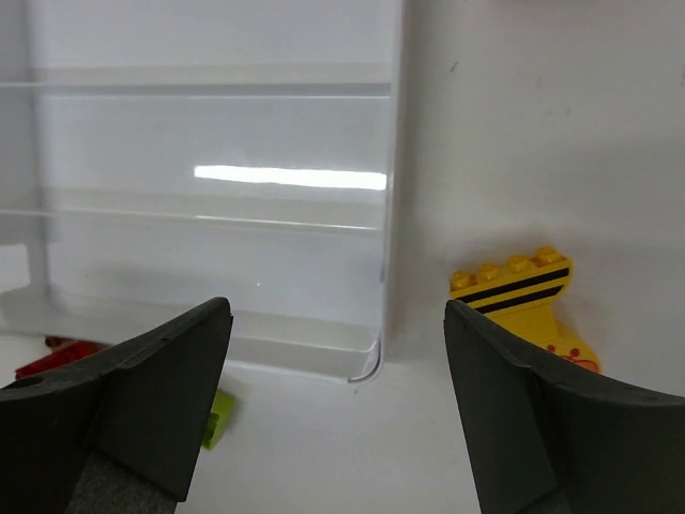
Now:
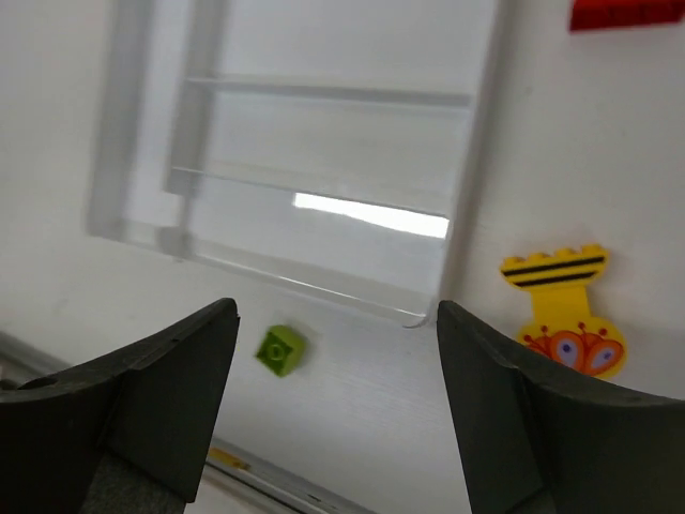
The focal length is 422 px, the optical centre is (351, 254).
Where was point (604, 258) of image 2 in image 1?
[568, 270]
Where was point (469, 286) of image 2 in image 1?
[415, 309]
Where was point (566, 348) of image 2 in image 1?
hidden
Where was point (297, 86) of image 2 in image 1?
[155, 81]
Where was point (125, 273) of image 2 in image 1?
out of view
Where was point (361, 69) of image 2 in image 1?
[238, 51]
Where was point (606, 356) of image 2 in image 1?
hidden
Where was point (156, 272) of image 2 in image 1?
[18, 340]
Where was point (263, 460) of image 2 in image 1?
out of view
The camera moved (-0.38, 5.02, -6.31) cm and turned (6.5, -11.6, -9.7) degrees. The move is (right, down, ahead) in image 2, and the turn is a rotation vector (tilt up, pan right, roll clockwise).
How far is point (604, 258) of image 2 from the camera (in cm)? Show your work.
In image 1: (568, 270)
Lens distortion: small
Corrected for the turn = (568, 270) rotated by (-6.5, 11.6, 9.7) degrees = (684, 374)
Disparity in y = 374 - 258 = 116 px
Pixels from centre = 374 - 254 = 120 px
Depth = (focal length * move down - pixels from centre * move ahead) / disparity = (422 * 5.02 - 120 * (-6.31)) / 116 = (2118.44 - (-757.2)) / 116 = 2875.64 / 116 = 24.8 cm
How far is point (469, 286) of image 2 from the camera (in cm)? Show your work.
In image 1: (415, 309)
Lens distortion: small
Corrected for the turn = (415, 309) rotated by (-6.5, 11.6, 9.7) degrees = (493, 381)
Disparity in y = 381 - 286 = 95 px
Pixels from centre = 381 - 254 = 127 px
Depth = (focal length * move down - pixels from centre * move ahead) / disparity = (422 * 5.02 - 127 * (-6.31)) / 95 = (2118.44 - (-801.37)) / 95 = 2919.81 / 95 = 30.7 cm
